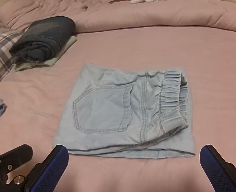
Prompt: In this picture, how far from the camera is point (91, 86)? Measure in millimetres.
Response: 318 millimeters

Prompt: At what distance from the camera does point (9, 162) appear? Measure in millimetres.
Response: 110 millimeters

Prompt: Point (12, 88) vs the light blue pants at (125, 109): is the first one nearer the camera? Return a boolean.
Response: False

Prompt: the depth at point (83, 157)? Measure in millimetres.
Response: 243 millimeters

Prompt: Please tell me the depth of point (40, 54) as seen from the camera. Measure in millimetres.
Response: 472 millimeters

Prompt: Length of the straight line joining the light blue pants at (125, 109) and point (206, 70)? Measure in millimetres.
Response: 206 millimeters

Prompt: What's the distance to point (203, 158) from the camera position? Measure in millimetres.
Response: 97 millimeters

Prompt: How far is point (9, 162) away from point (40, 54)? Measure in millimetres.
Response: 442 millimeters

